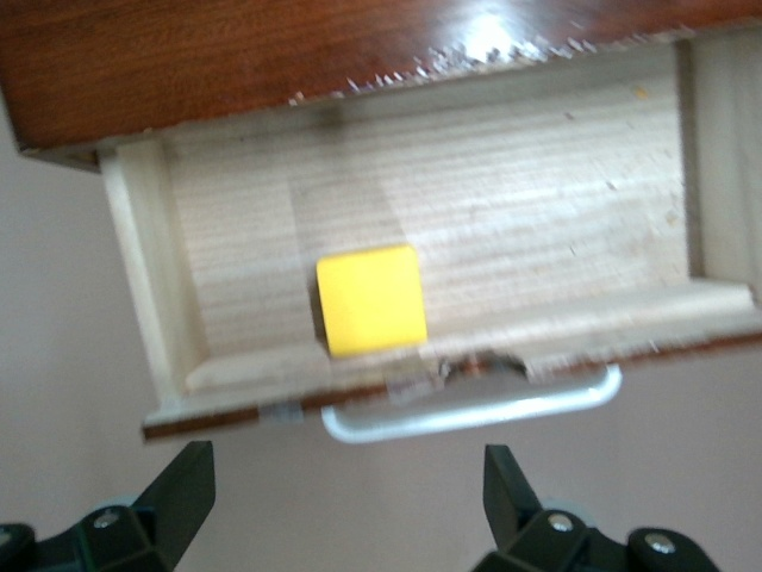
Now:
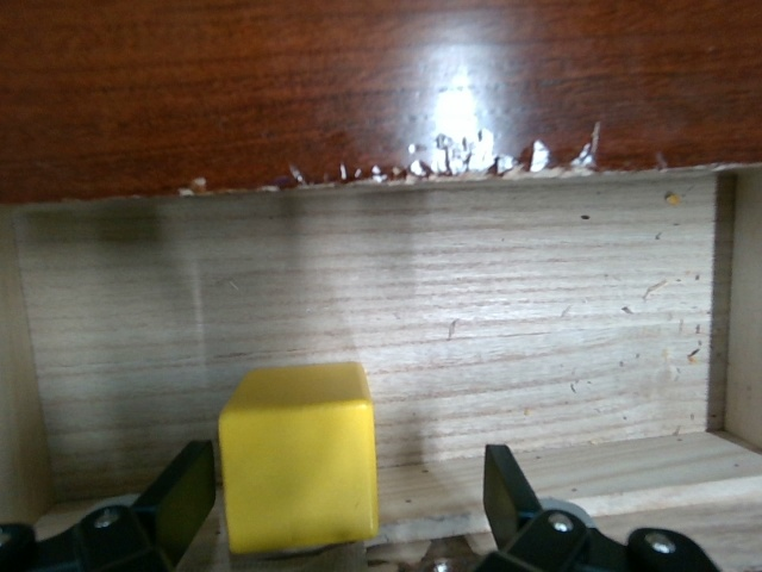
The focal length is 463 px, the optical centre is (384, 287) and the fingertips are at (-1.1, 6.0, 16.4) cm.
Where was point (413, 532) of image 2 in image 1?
[453, 343]
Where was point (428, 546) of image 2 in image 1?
[464, 351]
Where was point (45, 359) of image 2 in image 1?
[195, 257]
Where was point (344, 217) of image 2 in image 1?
[386, 137]
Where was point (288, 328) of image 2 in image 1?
[354, 221]
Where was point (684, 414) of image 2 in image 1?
[667, 265]
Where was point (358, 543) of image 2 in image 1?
[415, 350]
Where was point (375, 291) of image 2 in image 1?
[413, 189]
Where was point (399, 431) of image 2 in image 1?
[441, 294]
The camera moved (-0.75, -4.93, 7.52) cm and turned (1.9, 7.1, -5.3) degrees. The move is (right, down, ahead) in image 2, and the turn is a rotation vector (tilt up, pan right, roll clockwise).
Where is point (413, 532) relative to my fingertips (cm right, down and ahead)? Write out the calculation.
Same point in image 1: (453, 343)
Lens distortion: small
Corrected for the turn = (453, 343) rotated by (-1.9, -7.1, 5.3) degrees = (389, 361)
Shift in y = 361 − 532 = -171 px
Pixels from centre = 361 − 287 = 74 px
Depth = (focal length × move down − pixels from centre × move ahead) ÷ shift = (463 × (-4.93) − 74 × 7.52) ÷ (-171) = (-2282.59 − 556.48) ÷ (-171) = -2839.07 ÷ (-171) = 16.6 cm
Right of the camera = (x − centre x) × depth ÷ focal length = (413 − 384) × 16.6 ÷ 463 = 1.0 cm
Down from the camera = (y − centre y) × depth ÷ focal length = (532 − 287) × 16.6 ÷ 463 = 8.8 cm
Offset = (right, down, depth) − fingertips = (1.0, 8.8, 16.6) − (-1.1, 6.0, 16.4) = (2.1, 2.8, 0.2) cm
If I closed now, would that point be between the fingertips? no
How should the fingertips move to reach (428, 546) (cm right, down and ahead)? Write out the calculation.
Same point in image 1: (464, 351)
Lens distortion: small
Corrected for the turn = (464, 351) rotated by (-1.9, -7.1, 5.3) degrees = (399, 370)
Shift in y = 370 − 546 = -176 px
Pixels from centre = 370 − 287 = 83 px
Depth = (focal length × move down − pixels from centre × move ahead) ÷ shift = (463 × (-4.93) − 83 × 7.52) ÷ (-176) = (-2282.59 − 624.16) ÷ (-176) = -2906.75 ÷ (-176) = 16.5 cm
Right of the camera = (x − centre x) × depth ÷ focal length = (428 − 384) × 16.5 ÷ 463 = 1.6 cm
Down from the camera = (y − centre y) × depth ÷ focal length = (546 − 287) × 16.5 ÷ 463 = 9.2 cm
Offset = (right, down, depth) − fingertips = (1.6, 9.2, 16.5) − (-1.1, 6.0, 16.4) = (2.7, 3.2, 0.1) cm
If I closed now, would that point be between the fingertips? no
